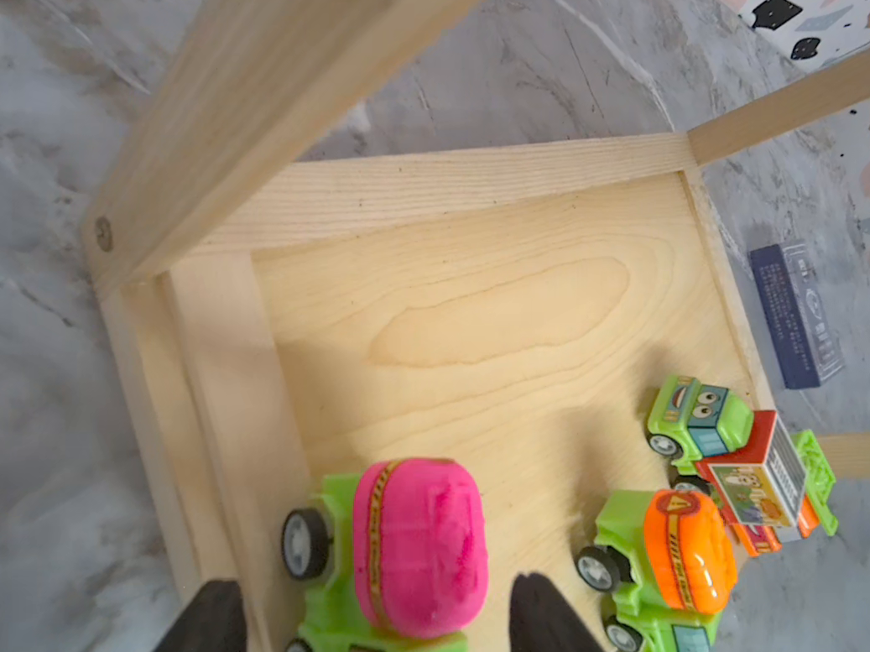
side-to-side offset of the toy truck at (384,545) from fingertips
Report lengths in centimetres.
Right by 0.1 centimeters
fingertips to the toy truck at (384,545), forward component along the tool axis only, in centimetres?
1.0 centimeters
